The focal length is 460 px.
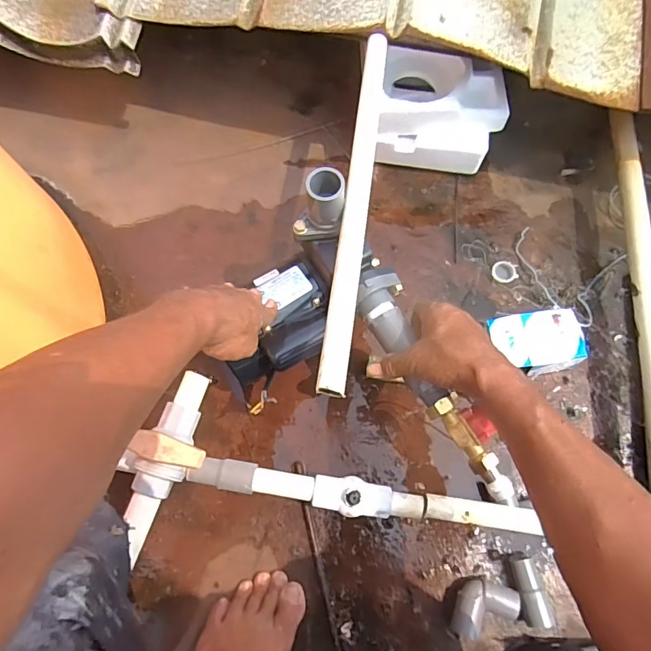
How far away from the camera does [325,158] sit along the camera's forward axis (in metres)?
0.803

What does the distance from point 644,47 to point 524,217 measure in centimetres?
27.1

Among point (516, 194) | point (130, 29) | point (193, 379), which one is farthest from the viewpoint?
point (516, 194)

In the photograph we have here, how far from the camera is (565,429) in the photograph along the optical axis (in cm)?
35.5

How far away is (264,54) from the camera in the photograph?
84.4 centimetres

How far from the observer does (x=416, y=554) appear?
1.925ft

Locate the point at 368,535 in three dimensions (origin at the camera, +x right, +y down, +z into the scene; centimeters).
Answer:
(5.6, 27.1, 59.2)

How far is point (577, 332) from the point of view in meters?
0.637

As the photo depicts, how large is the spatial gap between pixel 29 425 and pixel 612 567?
0.338m

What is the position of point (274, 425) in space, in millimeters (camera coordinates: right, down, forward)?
(-72, 142, 652)

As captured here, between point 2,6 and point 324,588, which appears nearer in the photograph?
point 324,588

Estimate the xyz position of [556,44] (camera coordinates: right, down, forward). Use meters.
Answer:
(0.320, -0.390, 0.635)

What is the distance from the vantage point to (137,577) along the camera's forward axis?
1.915 ft

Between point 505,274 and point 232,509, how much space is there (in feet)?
1.752

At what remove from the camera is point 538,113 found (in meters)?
0.801

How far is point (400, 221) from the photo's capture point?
0.750 m

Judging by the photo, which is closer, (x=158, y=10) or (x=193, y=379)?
(x=193, y=379)

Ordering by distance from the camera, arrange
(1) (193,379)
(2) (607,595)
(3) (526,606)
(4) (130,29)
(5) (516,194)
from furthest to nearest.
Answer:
(5) (516,194), (4) (130,29), (3) (526,606), (1) (193,379), (2) (607,595)

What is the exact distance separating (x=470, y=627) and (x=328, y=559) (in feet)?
0.599

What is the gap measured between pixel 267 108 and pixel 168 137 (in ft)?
0.694

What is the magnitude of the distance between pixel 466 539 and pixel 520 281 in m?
0.390

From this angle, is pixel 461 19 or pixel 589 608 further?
pixel 461 19

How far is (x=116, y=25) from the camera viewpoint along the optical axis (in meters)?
0.672
